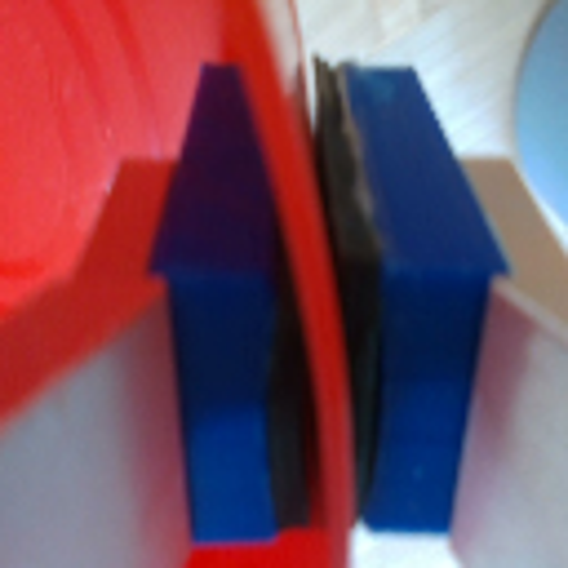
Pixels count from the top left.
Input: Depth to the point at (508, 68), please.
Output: 26.2 centimetres
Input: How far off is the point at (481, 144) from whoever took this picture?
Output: 27.4 centimetres
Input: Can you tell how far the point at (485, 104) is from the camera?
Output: 26.6 centimetres
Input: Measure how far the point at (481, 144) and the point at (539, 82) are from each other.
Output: 3.6 centimetres
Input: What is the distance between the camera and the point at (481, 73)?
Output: 26.1 centimetres
